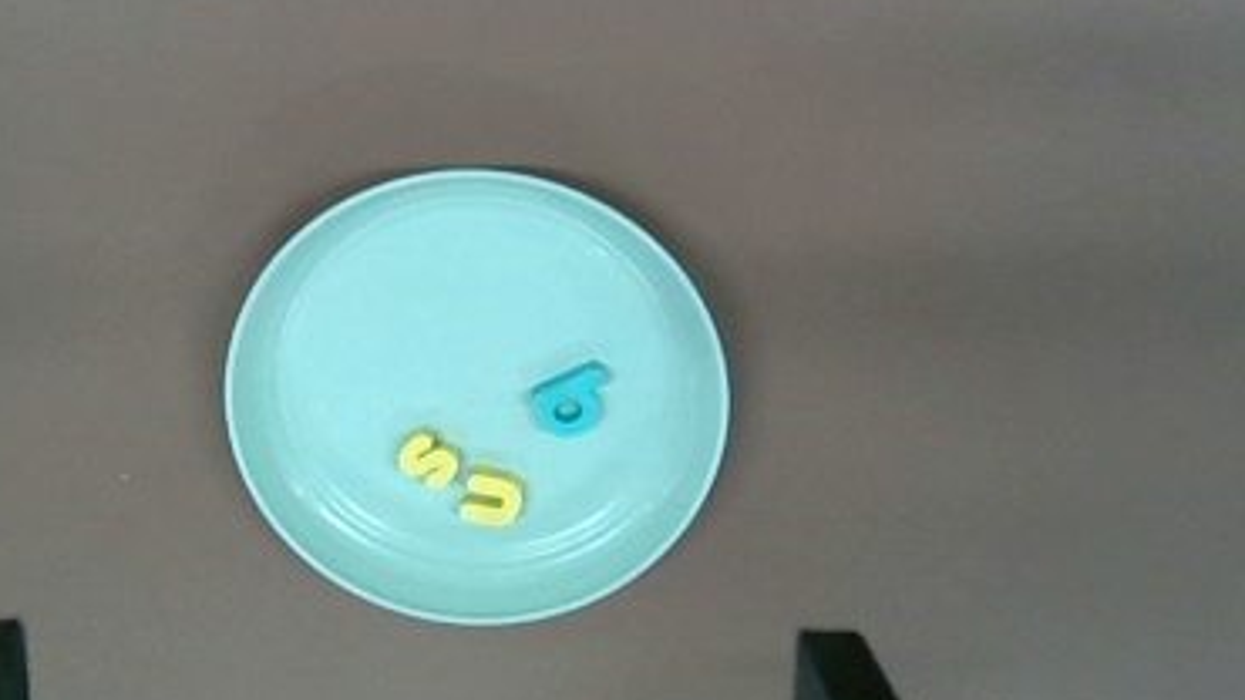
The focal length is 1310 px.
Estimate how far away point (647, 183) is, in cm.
50.7
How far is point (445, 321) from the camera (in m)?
0.52
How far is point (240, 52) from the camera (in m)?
0.50
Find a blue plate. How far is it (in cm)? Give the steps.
Location: (476, 371)
Edges: (239, 318), (715, 476)
Span in the image = sqrt((715 - 239)^2 + (476 - 318)^2) = 502 px
Real span: about 19.7 cm
Depth = focal length * real span / span in the image = 1310 * 19.7 / 502 = 51.4 cm
